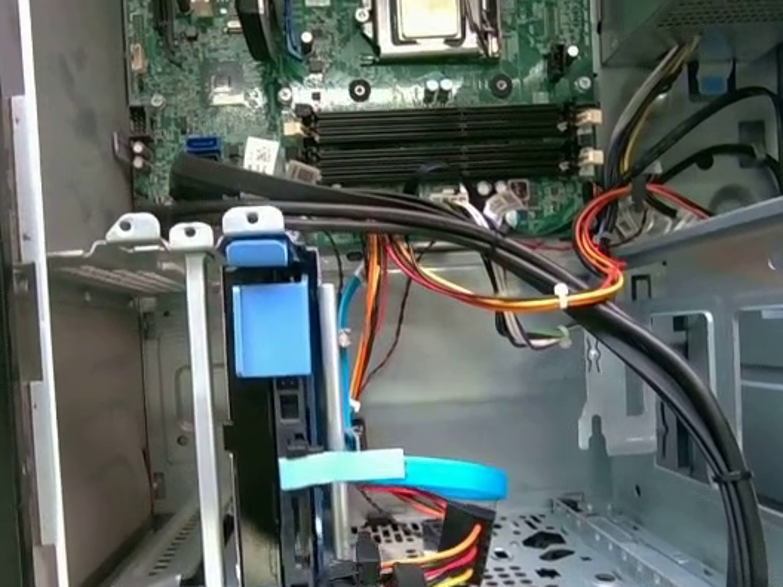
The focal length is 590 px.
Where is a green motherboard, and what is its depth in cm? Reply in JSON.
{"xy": [197, 82], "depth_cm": 30.4}
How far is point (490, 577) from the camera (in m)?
0.243
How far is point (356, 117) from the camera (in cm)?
30.1
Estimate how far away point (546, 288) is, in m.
0.244
